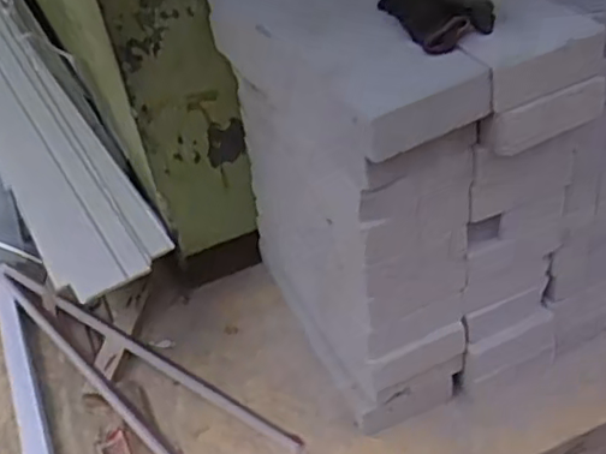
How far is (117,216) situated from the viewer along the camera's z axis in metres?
1.702

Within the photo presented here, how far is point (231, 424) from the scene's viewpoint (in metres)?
1.569

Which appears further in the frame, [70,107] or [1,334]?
[70,107]

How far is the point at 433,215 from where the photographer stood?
4.099 feet

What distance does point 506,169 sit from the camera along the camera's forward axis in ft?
4.077

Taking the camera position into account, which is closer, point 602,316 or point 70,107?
point 602,316

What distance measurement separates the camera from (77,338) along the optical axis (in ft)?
5.947

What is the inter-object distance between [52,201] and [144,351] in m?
0.391

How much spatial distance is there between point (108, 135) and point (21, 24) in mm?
780

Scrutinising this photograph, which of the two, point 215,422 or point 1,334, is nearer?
point 215,422

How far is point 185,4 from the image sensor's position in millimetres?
1462

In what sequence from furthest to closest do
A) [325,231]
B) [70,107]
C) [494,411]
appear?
[70,107], [494,411], [325,231]

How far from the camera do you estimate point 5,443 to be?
1.635m

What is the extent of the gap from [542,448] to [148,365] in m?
0.841

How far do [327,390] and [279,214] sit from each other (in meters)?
0.377

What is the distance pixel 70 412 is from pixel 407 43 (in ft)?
3.493

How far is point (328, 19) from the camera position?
4.174 feet

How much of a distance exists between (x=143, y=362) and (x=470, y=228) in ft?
2.614

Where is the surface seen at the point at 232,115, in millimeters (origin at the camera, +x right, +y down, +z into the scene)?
(-150, -237, 1668)

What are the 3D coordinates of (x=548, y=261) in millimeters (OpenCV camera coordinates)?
(470, 65, 1460)

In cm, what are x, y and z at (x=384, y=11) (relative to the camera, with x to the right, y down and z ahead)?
(13.1, -34.7, 125.6)

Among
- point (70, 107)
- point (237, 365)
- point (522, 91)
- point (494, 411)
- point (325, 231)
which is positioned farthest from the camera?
point (70, 107)

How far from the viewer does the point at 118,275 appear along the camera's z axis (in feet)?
5.348
